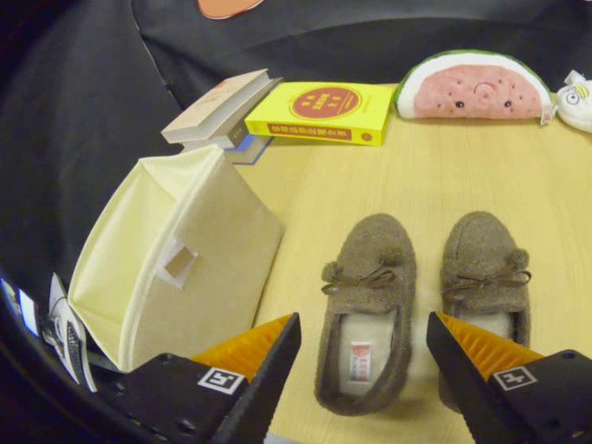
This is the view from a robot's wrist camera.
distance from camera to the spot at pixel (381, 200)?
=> 333 millimetres
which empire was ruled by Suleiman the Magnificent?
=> the Ottoman Empire
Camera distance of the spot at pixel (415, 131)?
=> 400 millimetres
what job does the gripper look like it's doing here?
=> probably picking up or tidying the shoes
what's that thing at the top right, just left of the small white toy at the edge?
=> It's a plush toy shaped like a watermelon slice with a little face.
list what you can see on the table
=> pair of shoes, fabric bin, books, watermelon plush, small white toy
